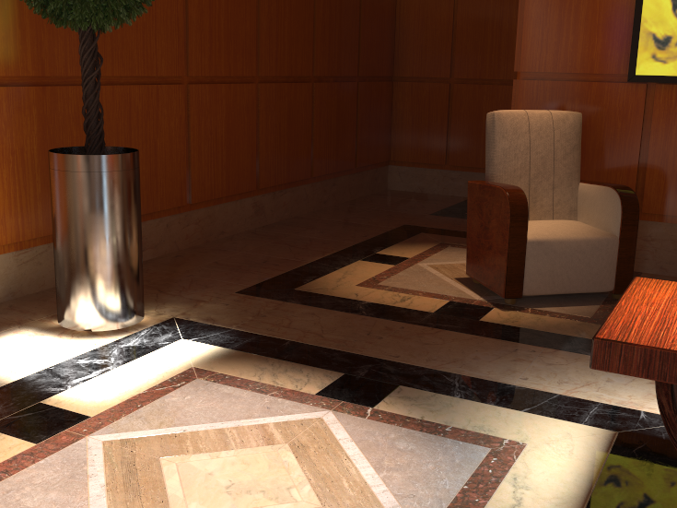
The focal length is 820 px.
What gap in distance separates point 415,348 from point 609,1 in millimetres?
2550

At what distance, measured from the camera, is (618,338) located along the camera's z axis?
204 cm

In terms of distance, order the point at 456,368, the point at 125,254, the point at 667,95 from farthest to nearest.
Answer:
1. the point at 667,95
2. the point at 125,254
3. the point at 456,368

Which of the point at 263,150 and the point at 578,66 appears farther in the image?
the point at 263,150

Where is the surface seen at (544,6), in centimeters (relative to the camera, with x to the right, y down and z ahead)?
(124, -148, 490)

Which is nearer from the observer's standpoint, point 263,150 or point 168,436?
point 168,436

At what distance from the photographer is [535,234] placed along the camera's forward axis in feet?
13.7

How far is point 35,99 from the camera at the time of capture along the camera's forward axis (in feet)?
13.2

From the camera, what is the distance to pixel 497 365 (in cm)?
334

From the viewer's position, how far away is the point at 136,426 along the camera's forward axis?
271 centimetres

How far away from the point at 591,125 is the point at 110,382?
3.26m

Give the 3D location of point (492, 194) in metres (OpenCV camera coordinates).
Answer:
(0.80, -0.31, 4.25)

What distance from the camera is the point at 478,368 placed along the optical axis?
3309 millimetres

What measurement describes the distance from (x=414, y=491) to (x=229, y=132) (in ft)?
12.0

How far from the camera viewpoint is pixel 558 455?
257 cm

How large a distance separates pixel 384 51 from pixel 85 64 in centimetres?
439

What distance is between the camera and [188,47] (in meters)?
5.03

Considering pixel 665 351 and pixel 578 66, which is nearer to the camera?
pixel 665 351

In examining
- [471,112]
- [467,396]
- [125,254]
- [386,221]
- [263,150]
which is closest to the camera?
[467,396]

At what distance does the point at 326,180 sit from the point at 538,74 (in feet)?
7.76

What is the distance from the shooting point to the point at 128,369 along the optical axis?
3207 millimetres

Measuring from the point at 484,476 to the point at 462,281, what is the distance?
2.29m

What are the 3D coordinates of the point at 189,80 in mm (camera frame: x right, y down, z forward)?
(-931, -1080, 5097)
